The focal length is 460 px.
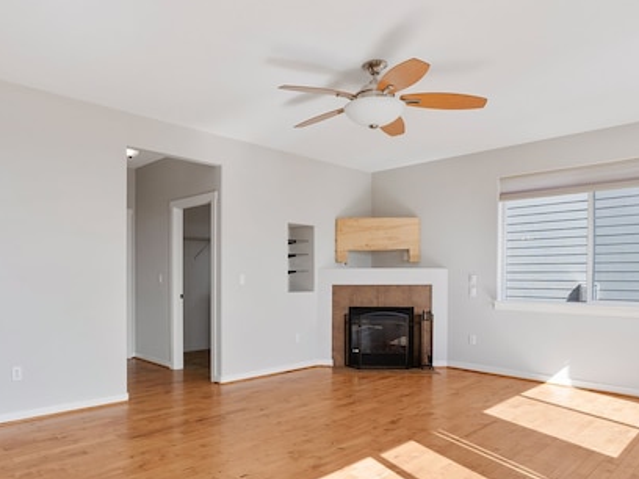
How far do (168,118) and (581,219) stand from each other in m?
4.42

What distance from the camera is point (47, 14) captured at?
2.58m

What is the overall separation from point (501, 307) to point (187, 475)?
166 inches

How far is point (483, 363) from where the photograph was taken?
572 centimetres

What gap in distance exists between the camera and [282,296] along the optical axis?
5.53 m

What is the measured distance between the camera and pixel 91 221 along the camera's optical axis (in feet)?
12.8

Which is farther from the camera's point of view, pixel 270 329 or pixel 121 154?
pixel 270 329

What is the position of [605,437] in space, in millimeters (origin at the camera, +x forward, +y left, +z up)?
(3508, -2040, -1440)

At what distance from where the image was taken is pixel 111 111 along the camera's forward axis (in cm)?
408

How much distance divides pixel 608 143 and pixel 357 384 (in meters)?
3.50

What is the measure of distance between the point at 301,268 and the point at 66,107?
3.30m

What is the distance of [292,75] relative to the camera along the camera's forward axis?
3.49 m

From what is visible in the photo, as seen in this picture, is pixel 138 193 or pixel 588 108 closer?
pixel 588 108

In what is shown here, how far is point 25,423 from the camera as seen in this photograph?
332 cm

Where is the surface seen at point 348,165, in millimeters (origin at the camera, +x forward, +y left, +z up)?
(6386, -359, 987)

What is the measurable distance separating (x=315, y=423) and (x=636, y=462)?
81.8 inches

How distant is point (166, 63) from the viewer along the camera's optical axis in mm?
3234

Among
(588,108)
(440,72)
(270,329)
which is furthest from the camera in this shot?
(270,329)

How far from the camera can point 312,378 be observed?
5192 millimetres

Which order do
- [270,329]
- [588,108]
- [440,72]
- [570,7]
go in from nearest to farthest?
[570,7] → [440,72] → [588,108] → [270,329]

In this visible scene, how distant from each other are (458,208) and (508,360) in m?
1.90

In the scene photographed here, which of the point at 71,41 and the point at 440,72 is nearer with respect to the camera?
the point at 71,41

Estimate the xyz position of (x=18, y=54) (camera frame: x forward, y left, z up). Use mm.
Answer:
(3031, 2060, 1263)
